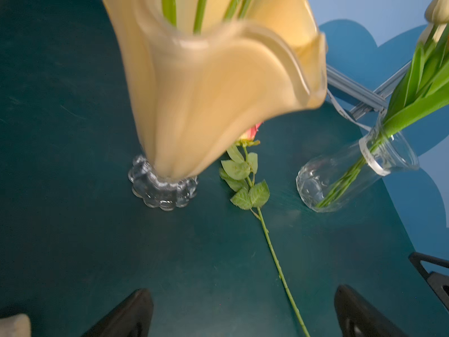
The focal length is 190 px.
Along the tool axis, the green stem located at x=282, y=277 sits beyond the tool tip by 0.133 m.
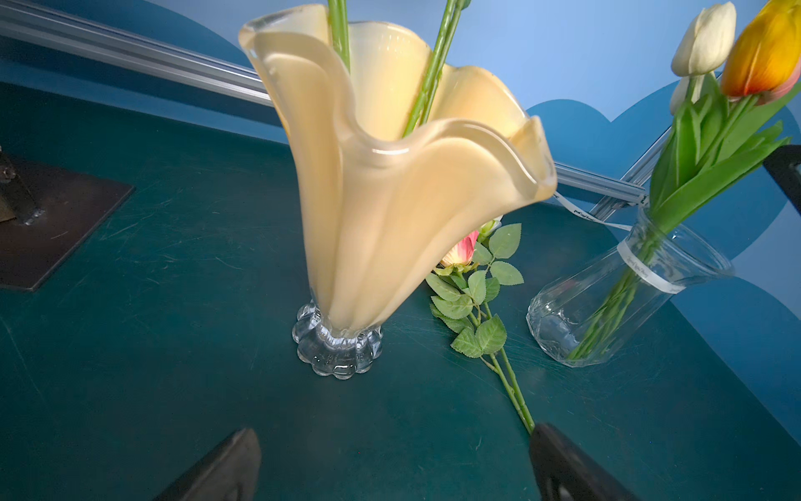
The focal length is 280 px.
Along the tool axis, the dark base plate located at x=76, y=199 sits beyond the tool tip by 0.206 m.
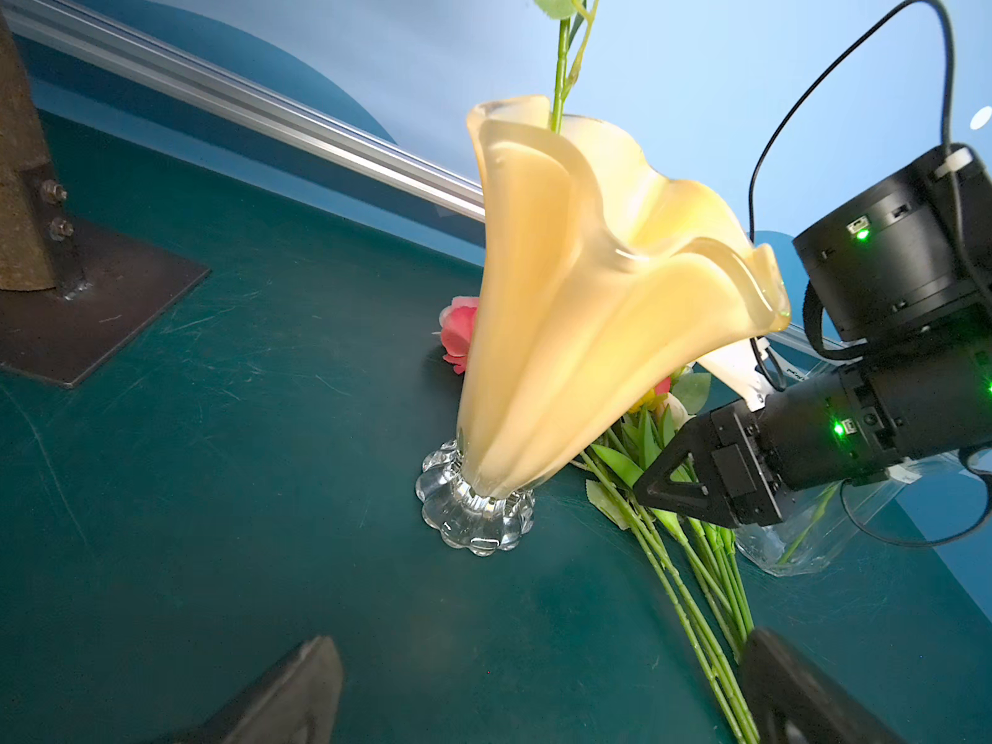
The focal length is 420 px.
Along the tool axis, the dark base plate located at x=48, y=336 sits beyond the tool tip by 0.167 m.
